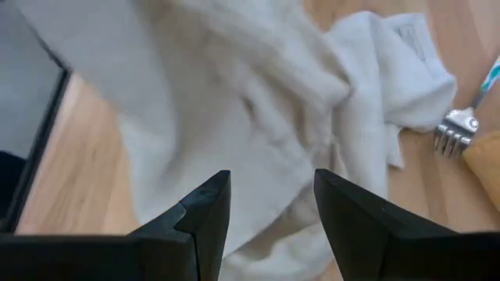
By how much, and which way, is the cloth located at (276, 105) off to the side of the gripper? Tell me briefly.
About 0.009 metres right.
Does the end effector have to travel left to line up with the fork?
No.
Determine the axial distance between the fingertips and the cloth located at (276, 105). Tell me briefly.
0.082 metres forward.
Project the fingertip-to-fork vector onto the approach axis: how long is it? Tell me briefly.
0.136 metres or so.
